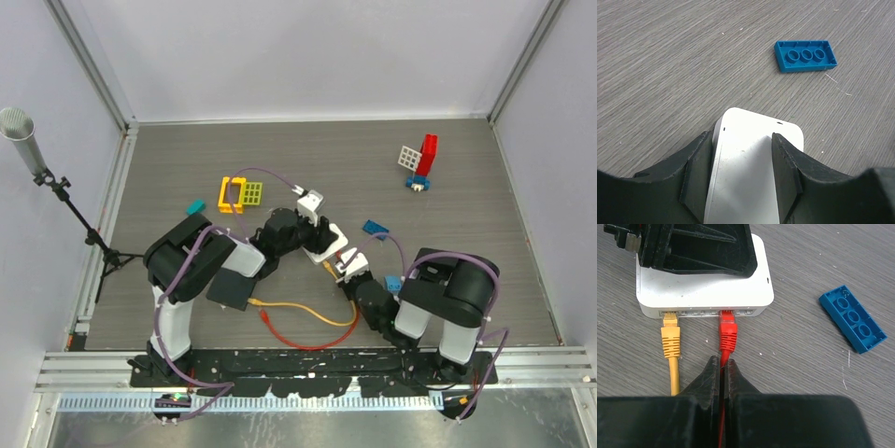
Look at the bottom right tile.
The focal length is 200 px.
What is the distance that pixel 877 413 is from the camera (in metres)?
0.18

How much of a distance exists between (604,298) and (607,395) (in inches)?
2.96

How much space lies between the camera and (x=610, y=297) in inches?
5.79

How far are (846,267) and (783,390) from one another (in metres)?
0.18

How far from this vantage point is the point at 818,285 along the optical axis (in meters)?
0.22

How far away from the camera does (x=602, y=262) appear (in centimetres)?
15.7

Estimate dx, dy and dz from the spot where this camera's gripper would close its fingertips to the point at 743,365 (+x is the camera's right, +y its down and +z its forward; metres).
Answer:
(0.015, 0.004, 0.010)

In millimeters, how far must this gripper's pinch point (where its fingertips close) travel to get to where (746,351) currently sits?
25

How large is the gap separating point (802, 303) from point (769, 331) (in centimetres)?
5.1

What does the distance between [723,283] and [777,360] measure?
7.6 cm

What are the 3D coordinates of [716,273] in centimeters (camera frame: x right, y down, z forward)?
(-2.1, -4.5, 14.4)

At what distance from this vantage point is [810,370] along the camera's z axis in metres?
0.17

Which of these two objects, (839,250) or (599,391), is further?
(839,250)

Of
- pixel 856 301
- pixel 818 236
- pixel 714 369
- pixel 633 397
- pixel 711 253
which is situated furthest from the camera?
pixel 818 236

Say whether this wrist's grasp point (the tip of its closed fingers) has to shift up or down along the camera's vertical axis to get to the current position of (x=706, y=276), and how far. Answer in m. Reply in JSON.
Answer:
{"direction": "up", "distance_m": 0.066}

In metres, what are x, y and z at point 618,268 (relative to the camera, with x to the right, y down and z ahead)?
(-0.107, -0.057, 0.159)

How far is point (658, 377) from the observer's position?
13.5cm

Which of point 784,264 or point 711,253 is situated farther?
point 784,264

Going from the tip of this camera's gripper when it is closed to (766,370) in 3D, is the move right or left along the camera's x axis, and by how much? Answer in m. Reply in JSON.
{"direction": "right", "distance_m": 0.034}

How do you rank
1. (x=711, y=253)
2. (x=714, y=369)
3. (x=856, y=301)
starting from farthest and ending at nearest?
(x=856, y=301) > (x=711, y=253) > (x=714, y=369)

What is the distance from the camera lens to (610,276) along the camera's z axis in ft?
0.51

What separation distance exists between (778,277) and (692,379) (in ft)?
0.44

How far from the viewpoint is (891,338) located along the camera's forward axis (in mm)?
222

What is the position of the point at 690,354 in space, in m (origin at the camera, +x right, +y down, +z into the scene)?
(-0.042, 0.014, 0.149)

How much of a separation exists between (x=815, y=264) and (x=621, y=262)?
0.20 m

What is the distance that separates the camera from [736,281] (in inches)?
6.29
